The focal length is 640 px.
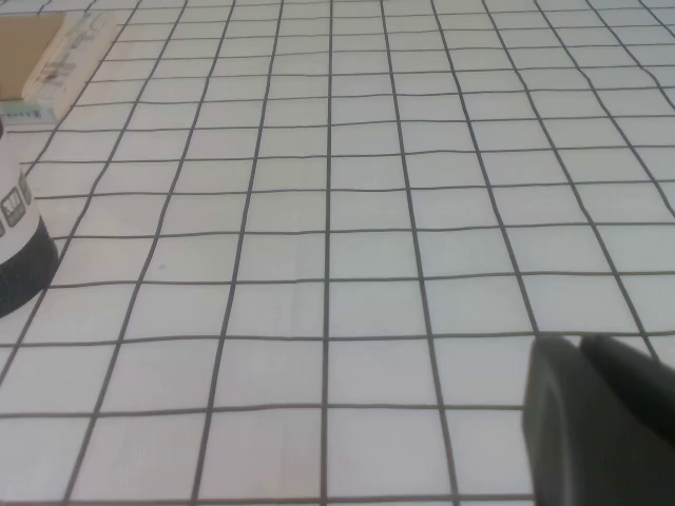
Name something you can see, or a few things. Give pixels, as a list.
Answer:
- pen holder [16,248]

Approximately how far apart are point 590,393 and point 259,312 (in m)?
0.227

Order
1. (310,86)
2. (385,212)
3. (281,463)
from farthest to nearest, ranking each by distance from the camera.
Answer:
(310,86) → (385,212) → (281,463)

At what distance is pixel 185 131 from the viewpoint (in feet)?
1.454

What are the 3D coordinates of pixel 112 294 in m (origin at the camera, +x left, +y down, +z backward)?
(0.109, 0.018, -0.322)

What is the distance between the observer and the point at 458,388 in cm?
26.9

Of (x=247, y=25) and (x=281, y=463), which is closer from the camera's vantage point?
(x=281, y=463)

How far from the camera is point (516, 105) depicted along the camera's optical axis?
1.474 feet

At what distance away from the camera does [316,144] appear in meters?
0.422

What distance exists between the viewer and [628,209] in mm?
356

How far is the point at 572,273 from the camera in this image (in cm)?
31.9

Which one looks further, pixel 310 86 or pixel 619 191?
pixel 310 86

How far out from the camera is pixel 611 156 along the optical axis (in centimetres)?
39.7

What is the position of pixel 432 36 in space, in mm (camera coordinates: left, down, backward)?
(-89, -191, -547)

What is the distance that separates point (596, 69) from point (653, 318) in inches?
10.41

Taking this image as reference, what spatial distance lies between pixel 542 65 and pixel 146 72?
0.312m

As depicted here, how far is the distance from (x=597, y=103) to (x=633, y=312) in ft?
0.675

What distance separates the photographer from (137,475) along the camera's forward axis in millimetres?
246
